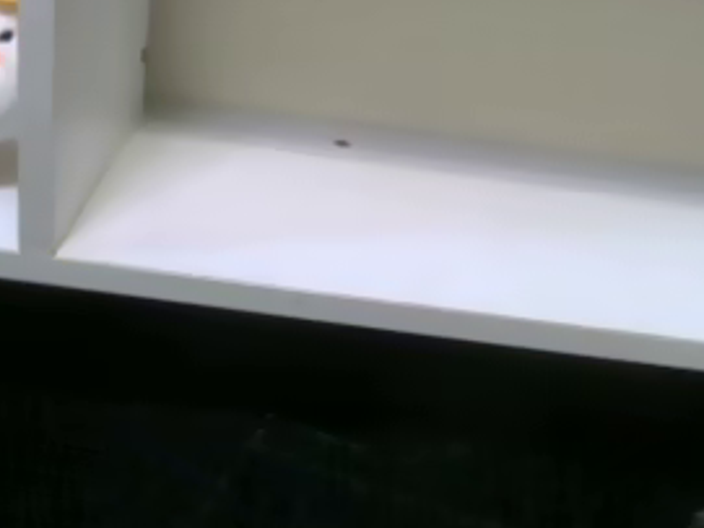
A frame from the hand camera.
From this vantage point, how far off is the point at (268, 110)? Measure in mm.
It's 471mm away.
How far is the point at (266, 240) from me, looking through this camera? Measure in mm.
About 343mm from the camera.
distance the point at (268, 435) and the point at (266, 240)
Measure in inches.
Roughly 3.3in in a straight line.
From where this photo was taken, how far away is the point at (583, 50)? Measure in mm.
468mm.
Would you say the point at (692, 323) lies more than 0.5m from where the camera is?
No.
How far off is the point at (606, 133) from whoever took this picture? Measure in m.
Around 0.491m.
